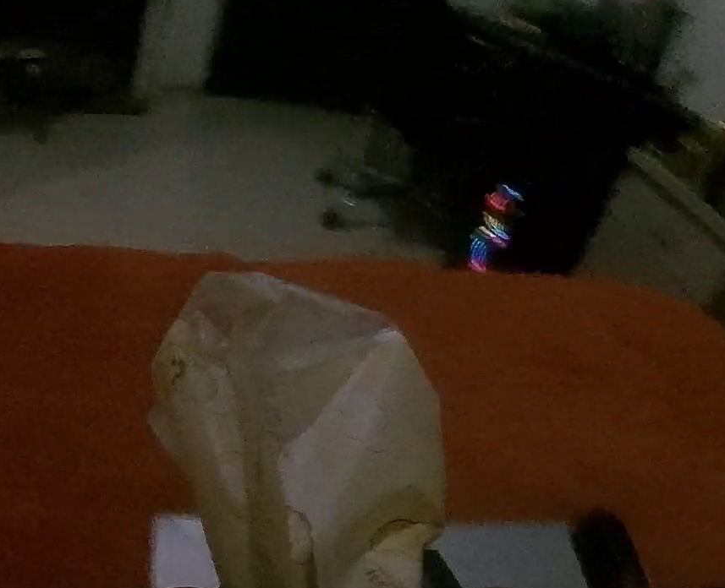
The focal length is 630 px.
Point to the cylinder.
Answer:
(609, 558)

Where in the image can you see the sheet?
(512, 558)

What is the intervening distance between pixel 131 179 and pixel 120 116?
2.367 feet

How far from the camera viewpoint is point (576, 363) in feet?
2.480

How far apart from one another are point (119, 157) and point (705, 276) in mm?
2034

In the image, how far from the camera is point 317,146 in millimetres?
2835

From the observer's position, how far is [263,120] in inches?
119.19

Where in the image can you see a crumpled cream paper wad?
[300, 473]

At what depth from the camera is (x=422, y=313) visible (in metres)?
0.749

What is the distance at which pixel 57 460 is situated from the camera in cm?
43.5

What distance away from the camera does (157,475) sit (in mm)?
453

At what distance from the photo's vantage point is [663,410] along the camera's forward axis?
73.0cm

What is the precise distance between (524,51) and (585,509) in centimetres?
144.7

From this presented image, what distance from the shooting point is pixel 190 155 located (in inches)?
96.52

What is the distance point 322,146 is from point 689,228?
1.945 meters

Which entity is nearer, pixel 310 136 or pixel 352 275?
pixel 352 275

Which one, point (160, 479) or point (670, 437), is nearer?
point (160, 479)

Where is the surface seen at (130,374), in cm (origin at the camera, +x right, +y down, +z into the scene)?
(-20.5, 6.6, 53.6)

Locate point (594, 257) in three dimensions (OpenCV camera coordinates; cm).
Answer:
(54.5, -10.3, 144.7)

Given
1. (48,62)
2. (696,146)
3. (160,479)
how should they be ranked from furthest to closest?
1. (48,62)
2. (696,146)
3. (160,479)
